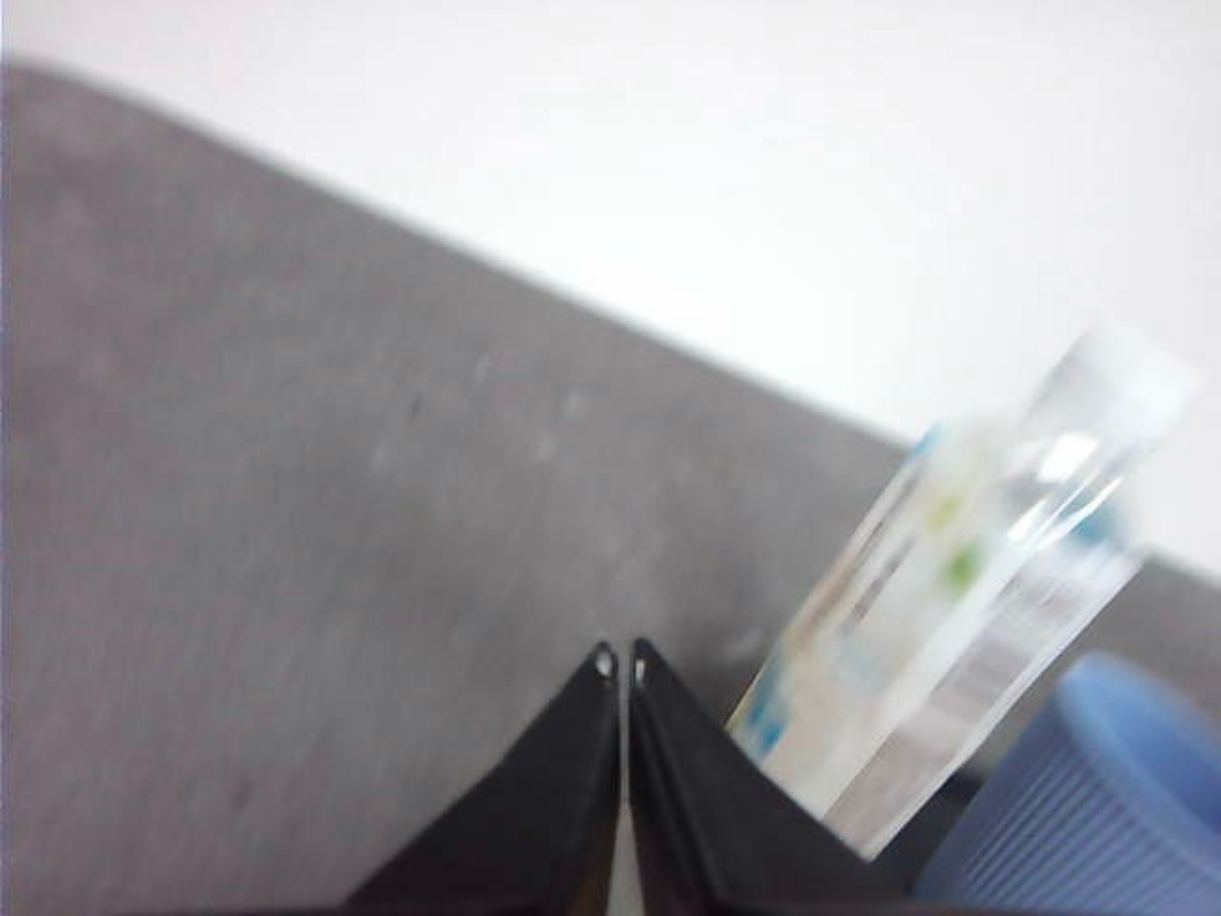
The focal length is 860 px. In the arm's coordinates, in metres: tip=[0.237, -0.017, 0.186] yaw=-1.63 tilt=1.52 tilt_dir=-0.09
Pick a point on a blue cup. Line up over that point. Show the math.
Blue cup: at (1096, 819)
Where the gripper would land: below the picture
Gap right in the picture: about 0.186 m
Gap up in the picture: about 0.098 m
Picture right, in the arm's axes = (cos(yaw), sin(yaw)) = (cos(-1.63), sin(-1.63)) = (-0.059, -0.998)
Picture up, in the arm's axes = (-sin(yaw), cos(yaw)) = (0.998, -0.059)
Move = gap right * picture right + gap up * picture up = 0.186 * (-0.059, -0.998) + 0.098 * (0.998, -0.059) = (0.087, -0.191) m
Target = tip + move = (0.237, -0.017) + (0.087, -0.191) = (0.324, -0.208) m
Distance to move = sqrt(0.087^2 + (-0.191)^2) = 0.210 m
Lined up before the move (within 0.02 m)? 0.210 >= 0.02, so no
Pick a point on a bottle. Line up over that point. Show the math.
Bottle: at (994, 544)
Where the gripper would land: below the picture
Gap right in the picture: about 0.096 m
Gap up in the picture: about 0.089 m
Picture right, in the arm's axes = (cos(yaw), sin(yaw)) = (cos(-1.63), sin(-1.63)) = (-0.059, -0.998)
Picture up, in the arm's axes = (-sin(yaw), cos(yaw)) = (0.998, -0.059)
Move = gap right * picture right + gap up * picture up = 0.096 * (-0.059, -0.998) + 0.089 * (0.998, -0.059) = (0.083, -0.101) m
Target = tip + move = (0.237, -0.017) + (0.083, -0.101) = (0.320, -0.118) m
Distance to move = sqrt(0.083^2 + (-0.101)^2) = 0.131 m
Lined up before the move (within 0.02 m)? 0.131 >= 0.02, so no
